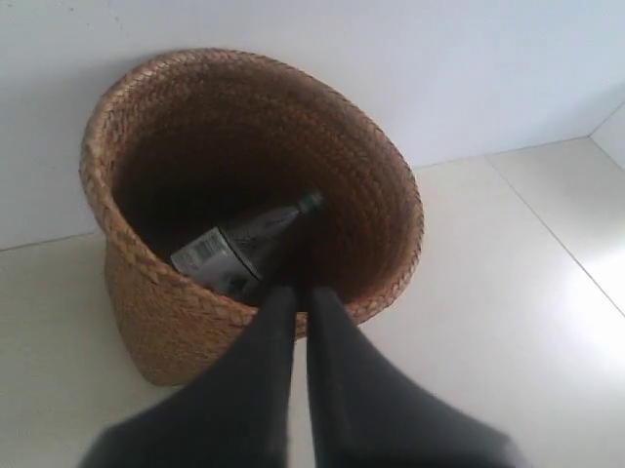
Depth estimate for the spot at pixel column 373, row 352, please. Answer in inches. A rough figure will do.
3 inches
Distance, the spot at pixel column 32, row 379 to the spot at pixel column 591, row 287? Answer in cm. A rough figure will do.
79 centimeters
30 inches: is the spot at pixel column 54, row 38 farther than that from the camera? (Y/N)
N
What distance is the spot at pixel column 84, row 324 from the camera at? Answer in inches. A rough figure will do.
19 inches
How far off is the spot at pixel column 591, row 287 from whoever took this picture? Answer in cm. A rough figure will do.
79 centimeters
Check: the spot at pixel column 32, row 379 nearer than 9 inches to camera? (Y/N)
N
